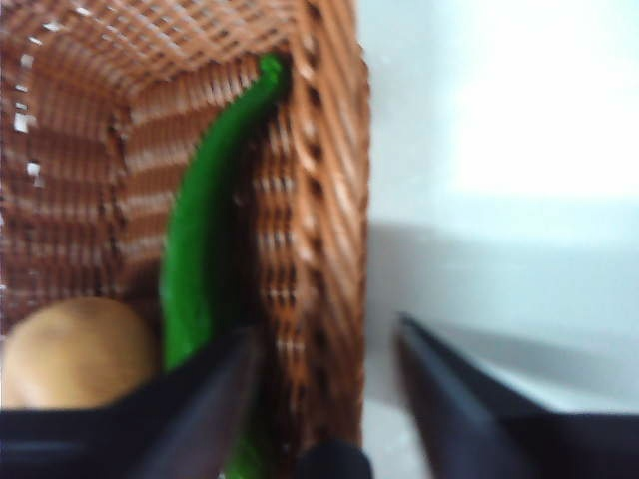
Query: Quick one: depth of the surface at (x=487, y=123) (inches)? A rough figure will do.
Result: That's 6 inches.
Query: Quick one: depth of the surface at (x=525, y=72) (inches)? A rough figure will do.
Result: That's 6 inches.
Query: Quick one: depth of the surface at (x=318, y=216) (inches)? A rough figure will do.
Result: That's 4 inches.
Query: Quick one: depth of the surface at (x=334, y=249) (inches)? A rough figure will do.
Result: That's 4 inches.
Query: Quick one: depth of the surface at (x=473, y=460) (inches)? A rough figure will do.
Result: That's 3 inches.
Query: Quick one: depth of the surface at (x=429, y=367) (inches)? A rough figure will do.
Result: That's 4 inches.
Query: Estimate depth: the surface at (x=92, y=438). In inches, please. A rough figure will do.
Result: 2 inches or so.
Query: Q: distance between the surface at (x=334, y=249) and the surface at (x=92, y=438) (inches)? A rough figure will do.
Result: Close to 3 inches.
